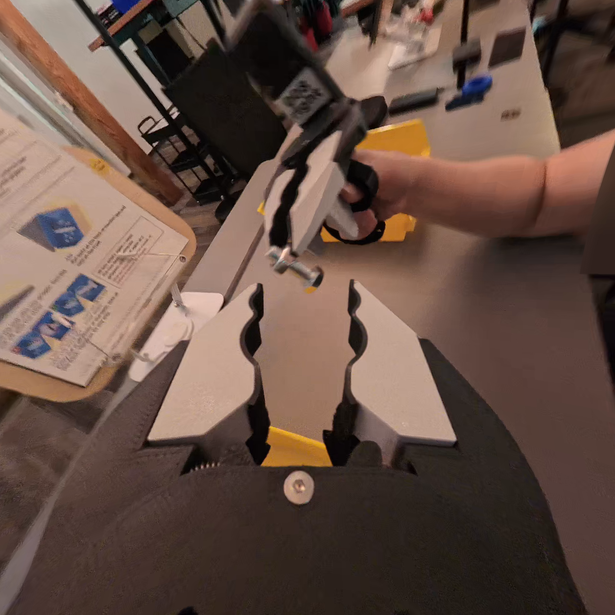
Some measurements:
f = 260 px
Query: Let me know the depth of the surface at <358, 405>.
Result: In camera coordinates, the surface at <358, 405> has a depth of 70mm.
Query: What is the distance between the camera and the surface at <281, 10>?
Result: The z-distance from the camera to the surface at <281, 10> is 180mm.
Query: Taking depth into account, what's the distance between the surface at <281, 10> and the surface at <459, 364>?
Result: A string stretched from the surface at <281, 10> to the surface at <459, 364> would measure 383mm.
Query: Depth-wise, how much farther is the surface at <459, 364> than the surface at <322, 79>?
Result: Behind the surface at <322, 79>, at a greater camera distance, sits the surface at <459, 364>, by 125mm.
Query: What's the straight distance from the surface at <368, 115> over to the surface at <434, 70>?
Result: A string stretched from the surface at <368, 115> to the surface at <434, 70> would measure 308mm.
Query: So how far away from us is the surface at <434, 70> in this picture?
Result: The surface at <434, 70> lies at roughly 834mm from the camera.
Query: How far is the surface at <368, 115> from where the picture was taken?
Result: The photo places the surface at <368, 115> at a depth of 768mm.
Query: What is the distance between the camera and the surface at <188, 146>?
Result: From the viewpoint of this photo, the surface at <188, 146> is 1841mm away.
